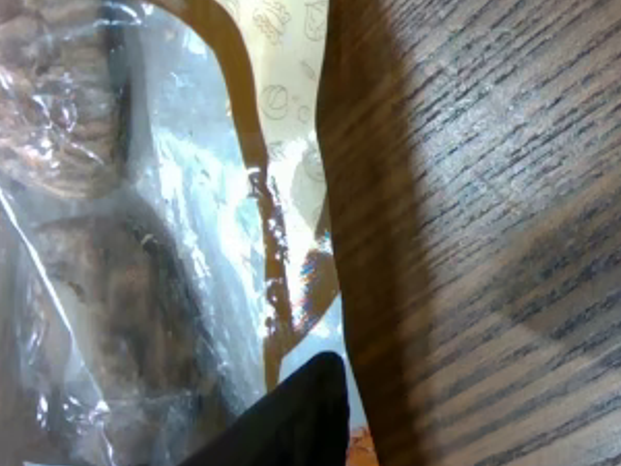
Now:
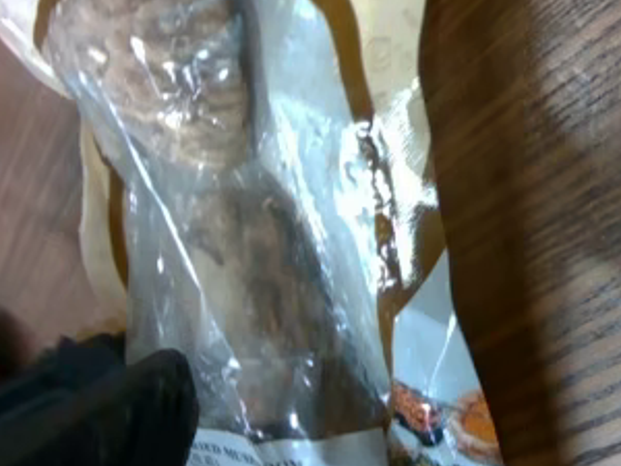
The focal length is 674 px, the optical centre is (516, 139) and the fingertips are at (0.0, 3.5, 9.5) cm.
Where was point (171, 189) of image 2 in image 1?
[30, 216]
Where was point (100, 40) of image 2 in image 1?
out of view
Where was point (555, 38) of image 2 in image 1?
[420, 30]
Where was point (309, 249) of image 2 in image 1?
[190, 286]
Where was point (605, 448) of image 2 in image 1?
[502, 454]
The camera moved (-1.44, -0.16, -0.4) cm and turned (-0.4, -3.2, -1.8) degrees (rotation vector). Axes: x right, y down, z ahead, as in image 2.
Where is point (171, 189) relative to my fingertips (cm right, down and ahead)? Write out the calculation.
Match in image 1: (30, 216)
Lens distortion: small
Corrected for the turn = (30, 216) rotated by (0.4, 3.2, 1.8) degrees = (83, 194)
Parallax in x = 83 - 171 = -88 px
Pixels from centre = 83 - 516 = -433 px
Depth = (focal length * move right - pixels from centre * move ahead) / parallax = (674 * (-1.44) - (-433) * (-0.4)) / (-88) = (-970.56 - 173.2) / (-88) = -1143.76 / (-88) = 13.0 cm
Right of the camera = (x - centre x) * depth / focal length = (171 - 516) * 13.0 / 674 = -6.7 cm
Down from the camera = (y - centre y) * depth / focal length = (189 - 139) * 13.0 / 674 = 1.0 cm
From the fingertips = (right, down, depth) - fingertips = (-6.7, 1.0, 13.0) - (0.0, 3.5, 9.5) = (-6.7, -2.5, 3.5) cm
Between the fingers? no
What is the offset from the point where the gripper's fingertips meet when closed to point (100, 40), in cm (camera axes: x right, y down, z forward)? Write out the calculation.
Match in image 1: out of view, so can't triangulate
Estimated depth: about 11.9 cm
Right of the camera = (x - centre x) * depth / focal length = (100 - 516) * 11.9 / 674 = -7.3 cm
Down from the camera = (y - centre y) * depth / focal length = (40 - 139) * 11.9 / 674 = -1.7 cm
From the fingertips = (right, down, depth) - fingertips = (-7.3, -1.7, 11.9) - (0.0, 3.5, 9.5) = (-7.3, -5.2, 2.4) cm
Between the fingers? no
